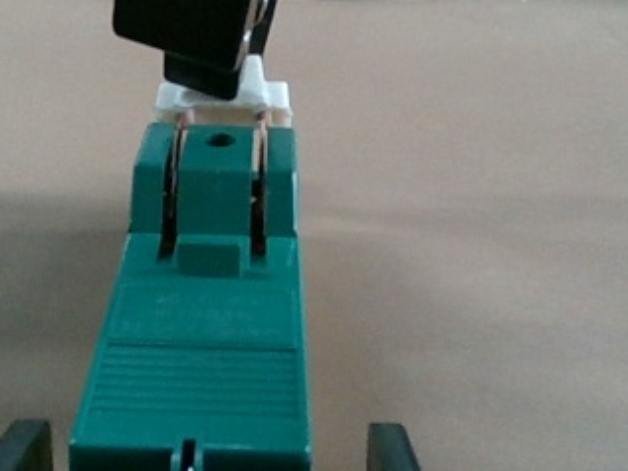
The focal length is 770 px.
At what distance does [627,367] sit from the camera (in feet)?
0.689

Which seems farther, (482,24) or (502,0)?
(502,0)

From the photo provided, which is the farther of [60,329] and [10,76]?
[10,76]

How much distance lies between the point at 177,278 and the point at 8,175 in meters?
0.131

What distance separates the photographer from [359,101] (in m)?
0.360

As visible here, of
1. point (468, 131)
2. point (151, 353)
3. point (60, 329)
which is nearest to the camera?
point (151, 353)

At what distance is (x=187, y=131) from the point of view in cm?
20.3

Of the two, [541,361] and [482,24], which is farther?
[482,24]

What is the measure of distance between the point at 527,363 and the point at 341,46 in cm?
26.7

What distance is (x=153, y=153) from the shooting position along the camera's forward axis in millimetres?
192

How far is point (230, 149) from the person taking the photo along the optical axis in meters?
0.196

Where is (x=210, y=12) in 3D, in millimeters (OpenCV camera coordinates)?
(-22, -47, 159)

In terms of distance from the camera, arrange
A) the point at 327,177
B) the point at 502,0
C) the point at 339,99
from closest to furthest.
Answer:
1. the point at 327,177
2. the point at 339,99
3. the point at 502,0

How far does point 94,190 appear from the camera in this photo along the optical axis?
0.270 meters

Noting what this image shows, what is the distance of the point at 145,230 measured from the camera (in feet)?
0.620

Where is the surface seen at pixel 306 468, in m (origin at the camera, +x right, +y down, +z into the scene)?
(-0.002, 0.041, 0.139)

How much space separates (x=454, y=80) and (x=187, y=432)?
0.980 feet

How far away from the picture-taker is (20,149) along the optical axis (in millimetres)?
294

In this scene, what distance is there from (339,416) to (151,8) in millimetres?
103

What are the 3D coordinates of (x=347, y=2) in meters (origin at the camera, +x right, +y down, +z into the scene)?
(0.022, -0.157, 0.512)

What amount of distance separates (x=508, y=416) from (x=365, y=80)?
234mm

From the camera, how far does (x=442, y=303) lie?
8.94 inches

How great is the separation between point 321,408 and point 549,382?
0.198ft
